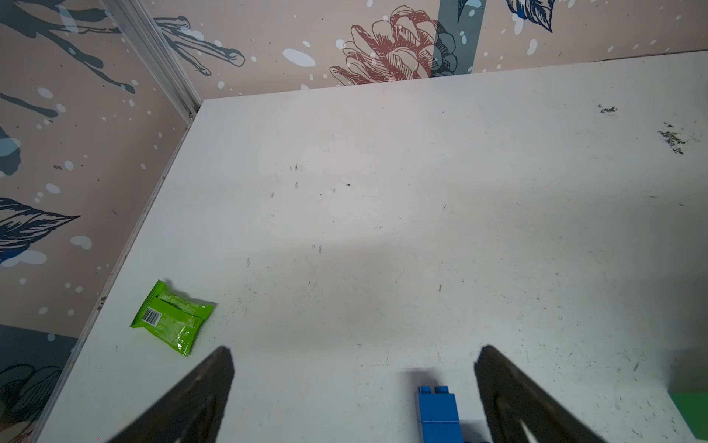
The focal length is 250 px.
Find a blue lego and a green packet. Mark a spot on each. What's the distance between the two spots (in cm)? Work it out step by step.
Blue lego: pixel (436, 407), depth ~ 21.4 cm
Green packet: pixel (173, 317), depth ~ 29.0 cm
Offset in the image plane ~ 28.4 cm
Depth offset = 29.0 - 21.4 = 7.6 cm
Straight-line distance = sqrt(offset in the image plane**2 + depth offset**2) = sqrt(28.4**2 + 7.6**2) = 29.4 cm
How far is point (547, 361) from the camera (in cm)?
24.9
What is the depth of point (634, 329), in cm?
25.7
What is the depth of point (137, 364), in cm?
28.1
